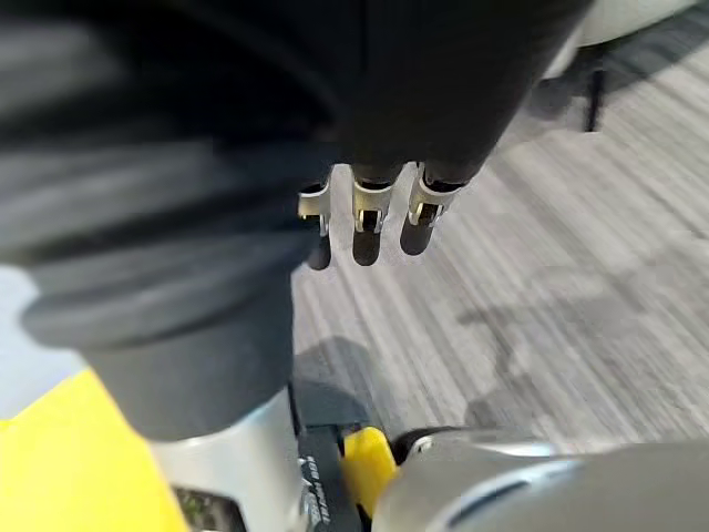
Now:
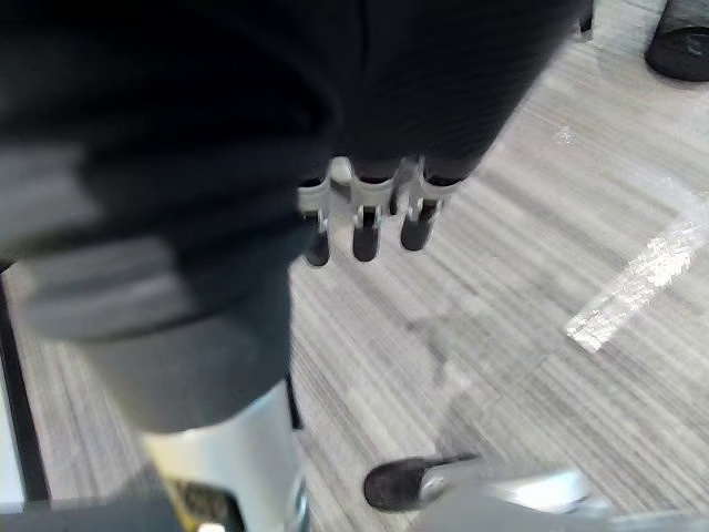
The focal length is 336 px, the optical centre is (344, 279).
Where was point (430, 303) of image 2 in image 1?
[618, 234]
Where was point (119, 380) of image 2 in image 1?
on the gripper
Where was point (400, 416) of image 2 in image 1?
[557, 352]
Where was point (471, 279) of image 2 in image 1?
[682, 212]
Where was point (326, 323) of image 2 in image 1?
[476, 244]
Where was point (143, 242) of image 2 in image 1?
on the gripper
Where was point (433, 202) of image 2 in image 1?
on the gripper
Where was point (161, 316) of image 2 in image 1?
on the gripper
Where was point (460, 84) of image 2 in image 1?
on the gripper
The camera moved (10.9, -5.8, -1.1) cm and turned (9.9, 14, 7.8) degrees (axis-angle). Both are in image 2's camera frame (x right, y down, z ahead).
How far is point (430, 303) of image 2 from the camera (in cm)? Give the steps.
Match in image 1: (618, 234)
Lens distortion: small
With the camera's turn undone = (618, 234) rotated by (-9.9, -14, -7.8) degrees = (496, 269)
Disparity in x = 496 - 430 = 66 px
Pixels from centre = 496 - 344 = 152 px
Depth = (focal length * move right - pixels from centre * move ahead) / disparity = (336 * 10.9 - 152 * (-1.1)) / 66 = (3662.4 - (-167.2)) / 66 = 3829.6 / 66 = 58.0 cm
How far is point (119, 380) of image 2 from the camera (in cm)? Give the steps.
Match in image 1: it moves with the camera, so can't triangulate
Depth ≈ 5.5 cm
